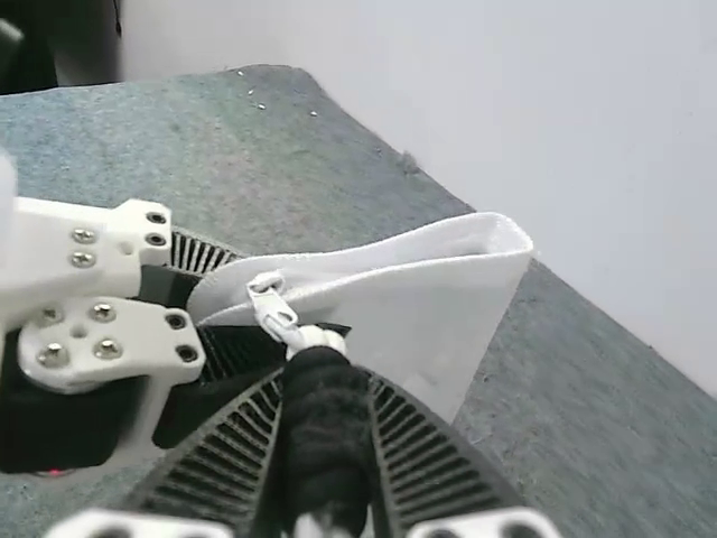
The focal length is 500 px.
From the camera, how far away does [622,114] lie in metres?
0.465

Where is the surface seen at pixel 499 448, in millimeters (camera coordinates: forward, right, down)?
(383, 98, 136)

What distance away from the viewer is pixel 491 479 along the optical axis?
8.7 centimetres

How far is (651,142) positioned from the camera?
454mm

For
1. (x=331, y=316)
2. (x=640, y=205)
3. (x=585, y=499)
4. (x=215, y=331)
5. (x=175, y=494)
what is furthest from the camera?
(x=640, y=205)

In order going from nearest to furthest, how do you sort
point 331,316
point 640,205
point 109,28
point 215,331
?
1. point 215,331
2. point 331,316
3. point 640,205
4. point 109,28

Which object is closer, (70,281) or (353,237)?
(70,281)

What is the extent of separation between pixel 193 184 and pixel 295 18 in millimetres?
360

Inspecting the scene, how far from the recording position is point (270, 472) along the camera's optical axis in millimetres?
94

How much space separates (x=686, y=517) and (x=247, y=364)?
399 mm

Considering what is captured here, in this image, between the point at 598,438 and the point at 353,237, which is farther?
the point at 353,237

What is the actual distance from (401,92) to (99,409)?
58.6cm

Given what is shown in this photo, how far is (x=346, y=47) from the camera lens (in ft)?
2.239

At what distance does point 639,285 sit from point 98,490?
1.598 feet

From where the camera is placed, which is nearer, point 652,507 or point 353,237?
point 652,507

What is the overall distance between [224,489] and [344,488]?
0.072 feet

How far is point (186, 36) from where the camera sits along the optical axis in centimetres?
97.8

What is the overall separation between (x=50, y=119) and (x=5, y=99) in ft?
0.205

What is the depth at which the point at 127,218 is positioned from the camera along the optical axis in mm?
148

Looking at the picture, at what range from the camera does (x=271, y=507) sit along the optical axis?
0.296ft

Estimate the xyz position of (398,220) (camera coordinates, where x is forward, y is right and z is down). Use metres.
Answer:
(0.564, 0.032, -0.055)

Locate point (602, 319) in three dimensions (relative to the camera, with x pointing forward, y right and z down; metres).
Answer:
(0.525, 0.241, 0.052)

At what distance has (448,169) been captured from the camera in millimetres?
625
